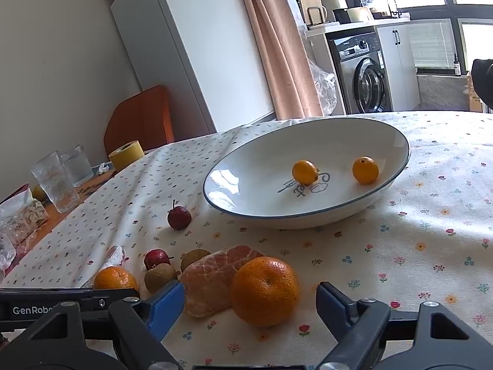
Q1. What's the z-distance of the white bowl from the camera? (in meters)
A1. 0.320

Q2. Determine the physical width of the small orange fruit at pixel x=265, y=286. (in meters)
A2. 0.040

Q3. How far does the yellow tape roll lie from the point of view of this shot? (in meters)
A3. 0.607

Q4. How far is it from the white bowl at pixel x=252, y=185 over to the yellow tape roll at pixel x=131, y=152? (in meters)
A4. 0.409

